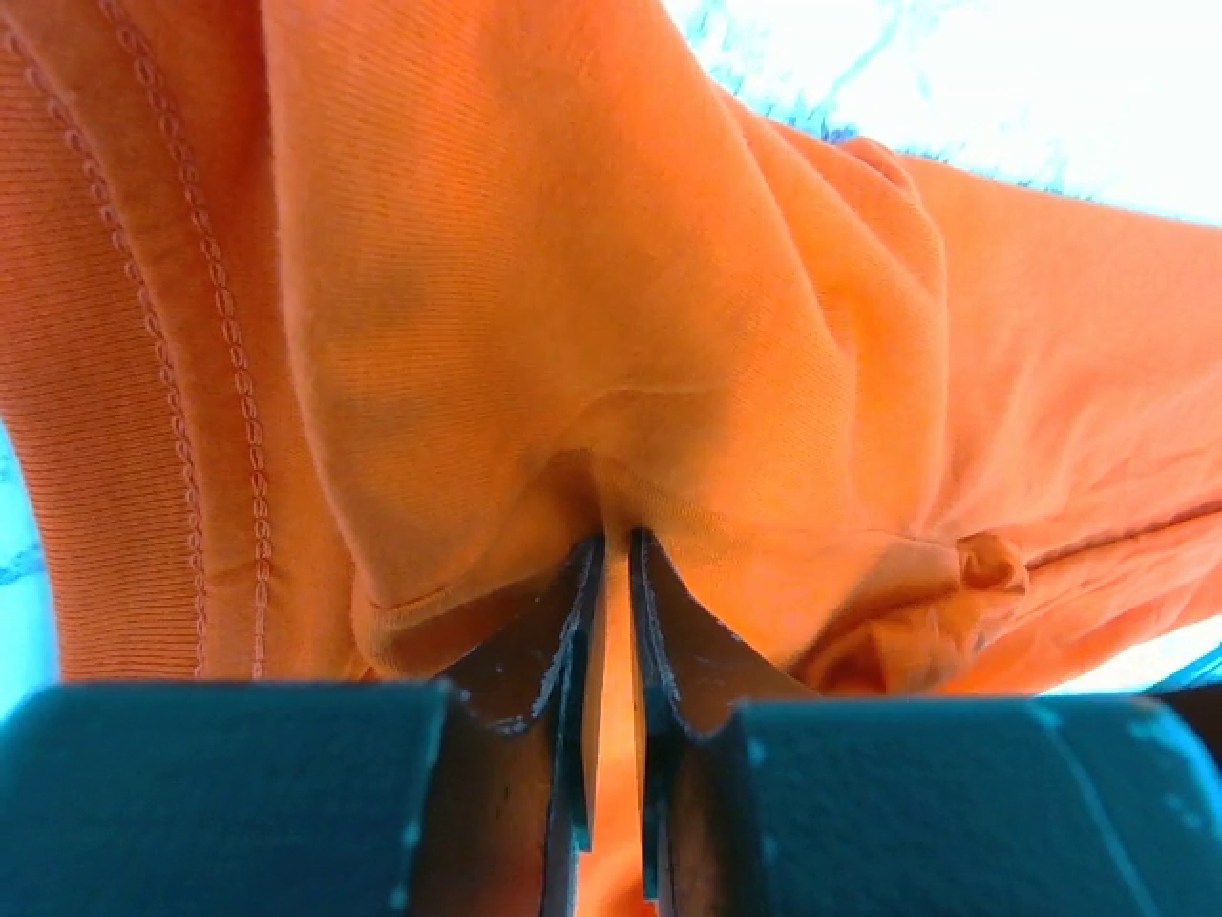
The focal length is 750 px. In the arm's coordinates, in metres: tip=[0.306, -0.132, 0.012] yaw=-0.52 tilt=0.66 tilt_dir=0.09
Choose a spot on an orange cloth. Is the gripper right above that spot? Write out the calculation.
Orange cloth: pixel (392, 297)
Going straight down, the gripper lands at: (613, 555)
Gap right in the picture ≈ -0.036 m
Gap up in the picture ≈ 0.060 m
Picture right, in the arm's axes = (cos(yaw), sin(yaw)) = (cos(-0.52), sin(-0.52)) = (0.868, -0.497)
Picture up, in the arm's axes = (-sin(yaw), cos(yaw)) = (0.497, 0.868)
Move = gap right · picture right + gap up · picture up = -0.036 · (0.868, -0.497) + 0.060 · (0.497, 0.868) = (-0.001, 0.070) m
New position = tip + move = (0.306, -0.132) + (-0.001, 0.070) = (0.305, -0.062) m
Distance to move = √((-0.001)² + 0.070²) = 0.070 m
Lined up (within 0.02 m)? 0.070 ≥ 0.02, so no
